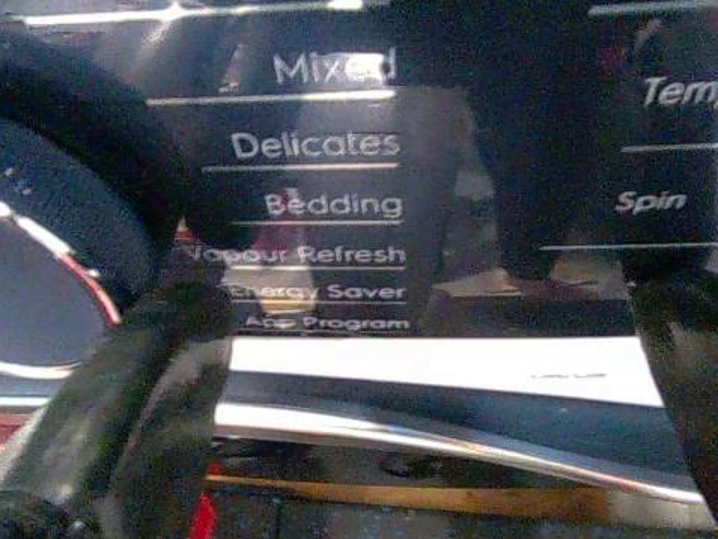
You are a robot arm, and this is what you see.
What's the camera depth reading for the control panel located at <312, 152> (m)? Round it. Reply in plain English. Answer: Estimated at 0.08 m.
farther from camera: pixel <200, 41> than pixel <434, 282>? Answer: No.
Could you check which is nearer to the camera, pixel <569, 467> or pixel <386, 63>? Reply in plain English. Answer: Looks like pixel <386, 63>.
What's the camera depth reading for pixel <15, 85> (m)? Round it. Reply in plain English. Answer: The camera is 0.08 m from pixel <15, 85>.
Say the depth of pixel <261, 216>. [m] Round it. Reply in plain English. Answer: The camera is 0.09 m from pixel <261, 216>.
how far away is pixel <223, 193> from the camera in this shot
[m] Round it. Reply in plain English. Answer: I'd estimate 0.09 m.
